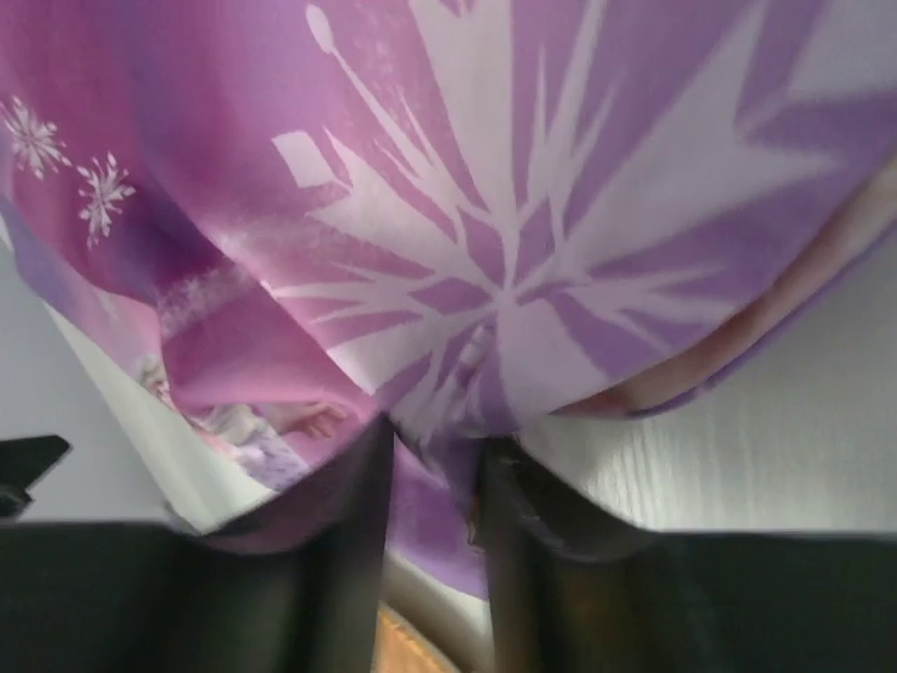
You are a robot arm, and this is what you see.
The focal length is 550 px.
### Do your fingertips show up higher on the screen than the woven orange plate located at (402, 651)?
Yes.

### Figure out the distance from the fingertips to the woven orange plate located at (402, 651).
18.2 cm.

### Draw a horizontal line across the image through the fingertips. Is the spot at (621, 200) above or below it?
Above.

